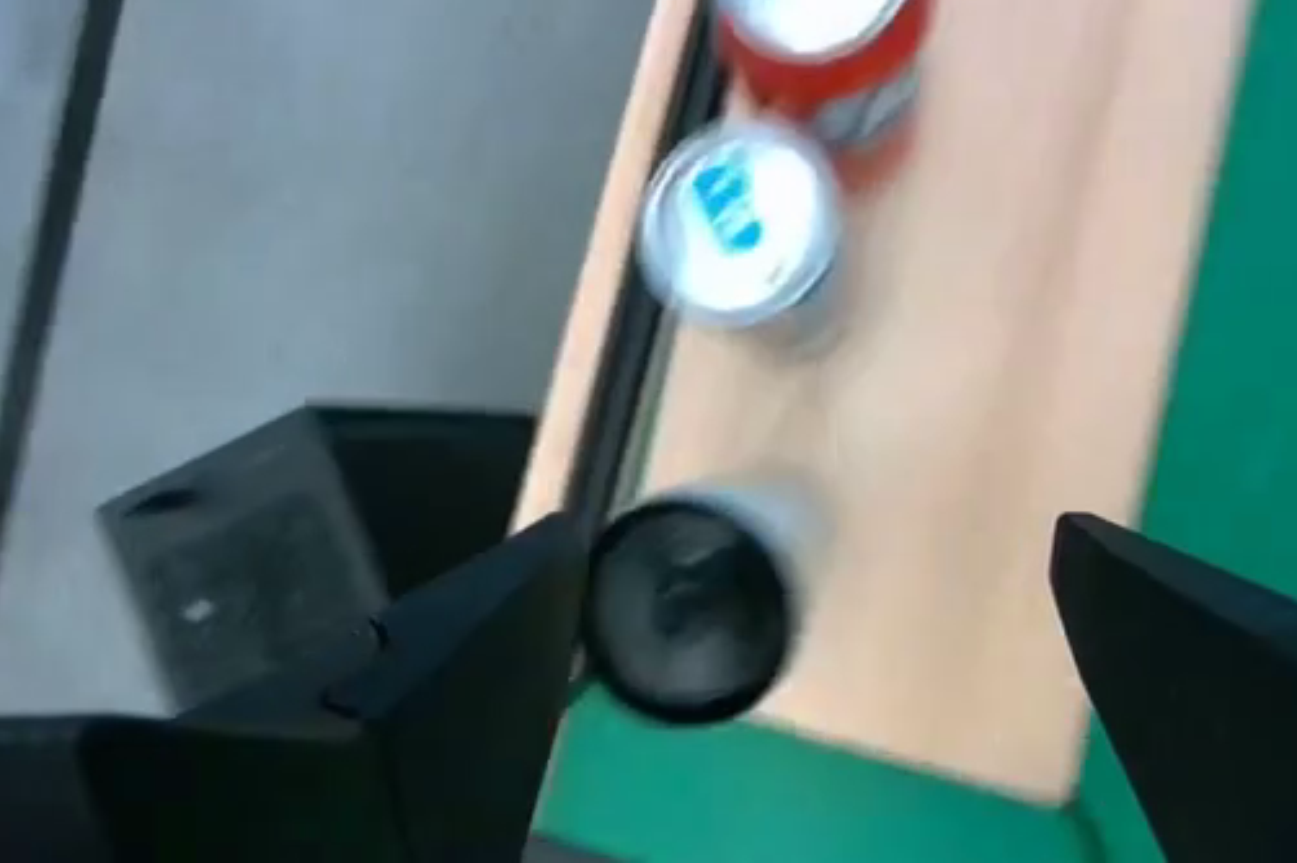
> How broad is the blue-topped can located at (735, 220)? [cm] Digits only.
5.1
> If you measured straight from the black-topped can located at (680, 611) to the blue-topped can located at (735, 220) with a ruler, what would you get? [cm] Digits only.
9.6
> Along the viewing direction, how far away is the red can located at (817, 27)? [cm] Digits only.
23.0
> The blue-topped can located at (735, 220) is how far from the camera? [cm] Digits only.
21.0
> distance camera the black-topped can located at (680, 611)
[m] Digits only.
0.182
